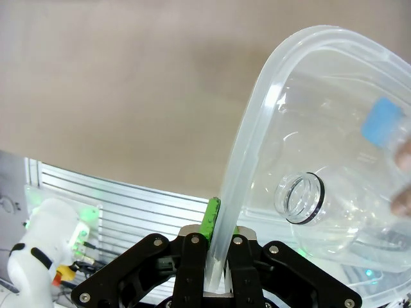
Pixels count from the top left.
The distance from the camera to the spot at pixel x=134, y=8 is 0.264 m.
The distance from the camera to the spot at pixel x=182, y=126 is 0.336 m.
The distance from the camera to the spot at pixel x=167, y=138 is 0.341 m.
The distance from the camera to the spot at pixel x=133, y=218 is 0.570 m.
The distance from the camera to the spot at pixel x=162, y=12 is 0.269 m.
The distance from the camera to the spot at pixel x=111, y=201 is 0.547 m.
